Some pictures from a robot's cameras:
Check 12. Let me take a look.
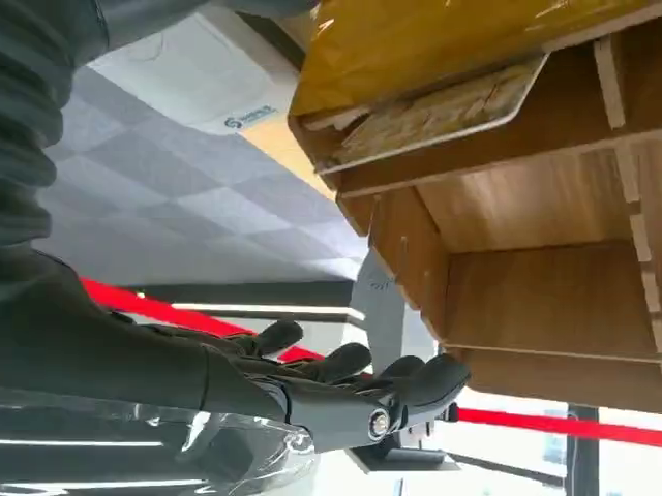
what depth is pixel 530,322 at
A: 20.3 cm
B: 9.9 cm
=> A
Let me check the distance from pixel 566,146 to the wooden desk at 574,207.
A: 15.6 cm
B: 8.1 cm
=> B
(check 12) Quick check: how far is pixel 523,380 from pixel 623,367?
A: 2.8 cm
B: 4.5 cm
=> B
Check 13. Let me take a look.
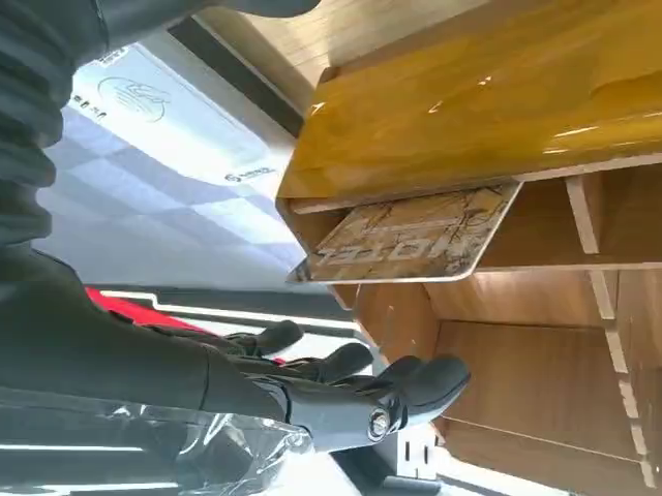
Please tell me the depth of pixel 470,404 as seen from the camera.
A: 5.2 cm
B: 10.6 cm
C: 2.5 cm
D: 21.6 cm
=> D
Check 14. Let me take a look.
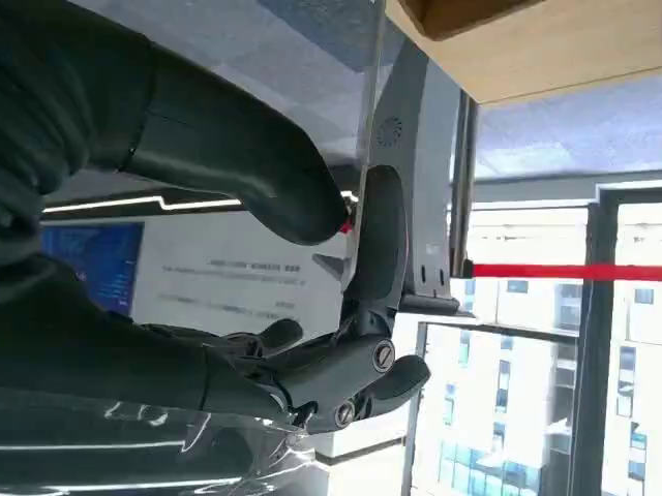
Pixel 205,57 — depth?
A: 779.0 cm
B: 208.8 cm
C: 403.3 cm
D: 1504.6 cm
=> B
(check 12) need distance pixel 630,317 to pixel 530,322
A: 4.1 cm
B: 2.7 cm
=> A
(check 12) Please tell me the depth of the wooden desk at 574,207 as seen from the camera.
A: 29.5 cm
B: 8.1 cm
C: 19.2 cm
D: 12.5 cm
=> C
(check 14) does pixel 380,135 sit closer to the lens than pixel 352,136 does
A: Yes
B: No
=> A
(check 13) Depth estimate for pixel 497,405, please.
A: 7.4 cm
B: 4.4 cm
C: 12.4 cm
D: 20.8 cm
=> D
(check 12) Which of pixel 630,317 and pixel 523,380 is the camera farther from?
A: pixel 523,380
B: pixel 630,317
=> A
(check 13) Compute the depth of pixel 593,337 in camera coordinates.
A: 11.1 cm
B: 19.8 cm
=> B
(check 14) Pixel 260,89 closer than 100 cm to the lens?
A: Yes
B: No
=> B
